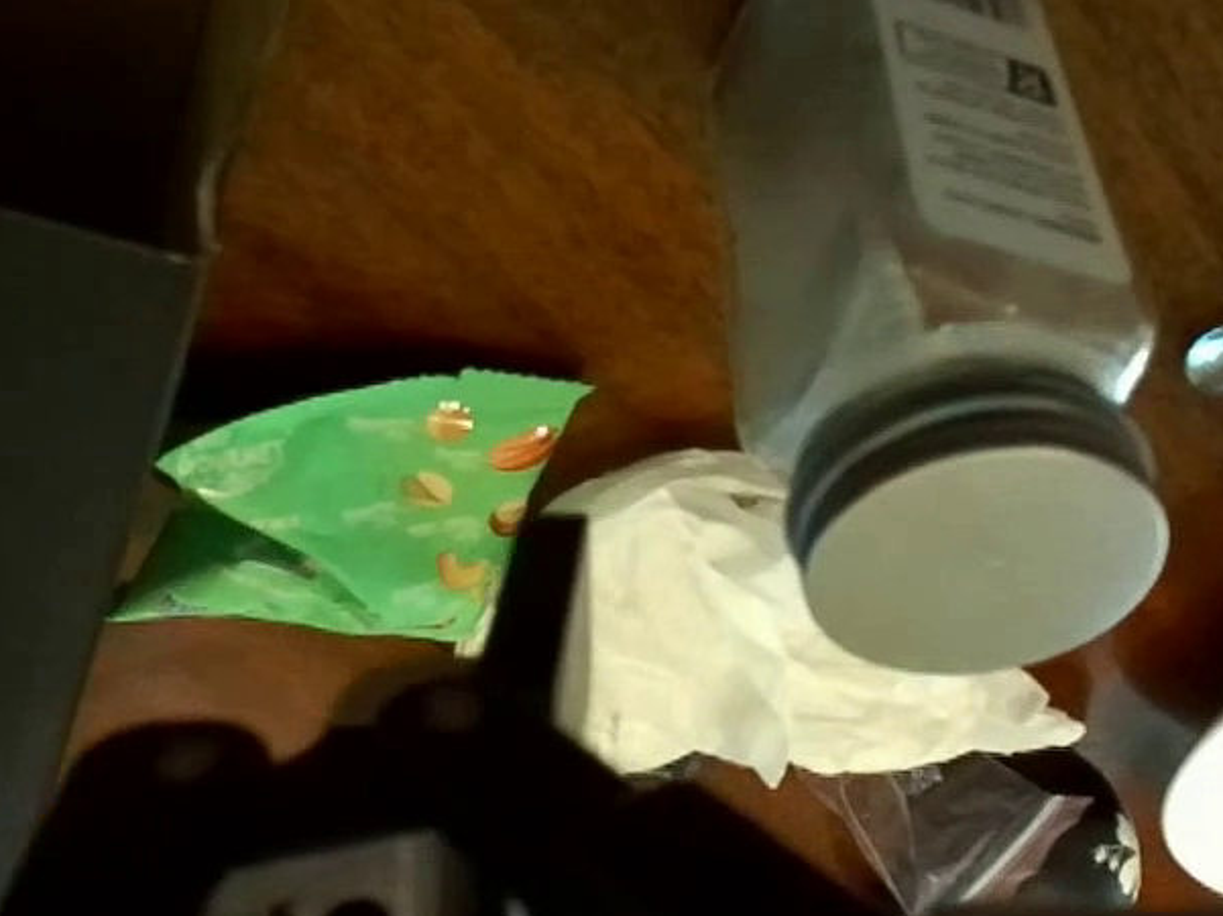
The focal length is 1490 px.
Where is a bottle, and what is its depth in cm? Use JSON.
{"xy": [937, 308], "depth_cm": 17.0}
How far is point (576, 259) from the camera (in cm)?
28.0
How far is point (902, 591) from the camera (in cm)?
17.5
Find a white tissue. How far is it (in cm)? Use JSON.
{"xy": [721, 678], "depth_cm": 34.6}
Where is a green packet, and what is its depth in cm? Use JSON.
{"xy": [340, 532], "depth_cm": 29.7}
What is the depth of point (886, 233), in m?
0.177
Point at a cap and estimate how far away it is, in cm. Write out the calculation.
Location: (973, 505)
Endpoints: (802, 572), (1149, 468)
Apparent size = sqrt((1149 - 802)^2 + (572 - 468)^2) = 362 px
Actual size ≈ 4.0 cm
Distance from the camera = focal length * actual size / apparent size = 1490 * 4.0 / 362 = 16.5 cm
